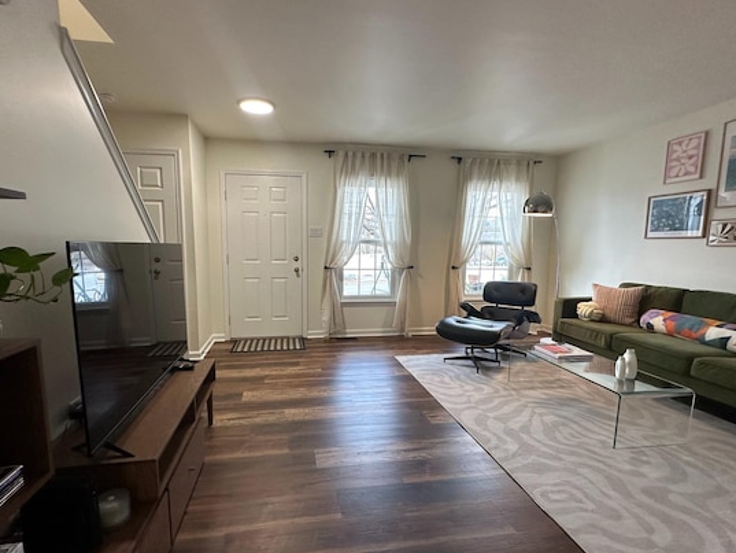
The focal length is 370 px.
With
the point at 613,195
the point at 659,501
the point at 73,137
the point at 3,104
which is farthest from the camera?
the point at 613,195

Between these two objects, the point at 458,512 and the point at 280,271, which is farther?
the point at 280,271

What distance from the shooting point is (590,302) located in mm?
4069

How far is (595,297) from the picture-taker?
4.09m

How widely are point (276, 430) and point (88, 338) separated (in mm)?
1453

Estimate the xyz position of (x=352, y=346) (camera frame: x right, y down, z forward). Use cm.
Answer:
(-20, 85, 439)

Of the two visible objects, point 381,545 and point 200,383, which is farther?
point 200,383

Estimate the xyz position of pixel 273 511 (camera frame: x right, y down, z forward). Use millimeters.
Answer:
(-442, 1088, 1635)

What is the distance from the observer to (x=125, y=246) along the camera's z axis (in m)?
1.53

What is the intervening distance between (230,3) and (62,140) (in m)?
1.12

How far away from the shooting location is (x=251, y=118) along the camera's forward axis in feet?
11.7

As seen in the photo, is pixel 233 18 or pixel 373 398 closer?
pixel 233 18

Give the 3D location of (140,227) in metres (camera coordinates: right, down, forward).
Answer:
(-1.37, -0.29, 2.12)

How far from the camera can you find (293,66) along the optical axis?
8.47 ft

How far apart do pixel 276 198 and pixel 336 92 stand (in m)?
1.75

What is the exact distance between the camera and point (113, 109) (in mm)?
3294

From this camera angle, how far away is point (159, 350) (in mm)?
1804

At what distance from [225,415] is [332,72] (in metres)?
2.56

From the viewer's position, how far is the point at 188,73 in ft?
8.63

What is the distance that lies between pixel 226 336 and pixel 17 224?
352 cm

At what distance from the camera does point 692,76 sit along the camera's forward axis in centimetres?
290

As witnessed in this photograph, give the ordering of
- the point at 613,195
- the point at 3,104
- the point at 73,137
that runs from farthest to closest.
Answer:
the point at 613,195 → the point at 73,137 → the point at 3,104

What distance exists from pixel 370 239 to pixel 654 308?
3020 millimetres
